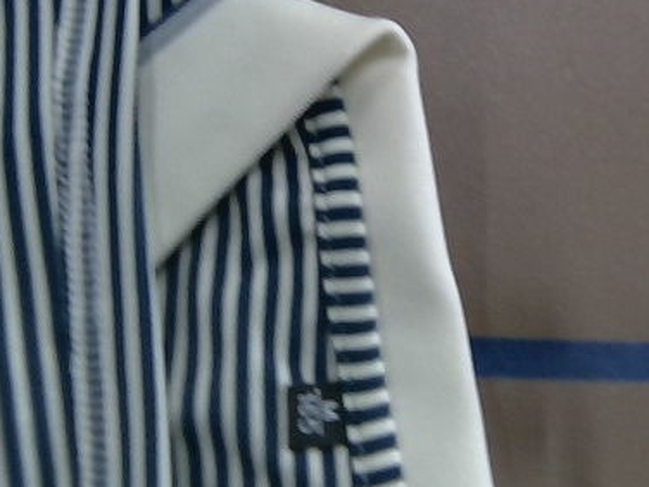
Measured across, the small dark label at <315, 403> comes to 1.2 centimeters.
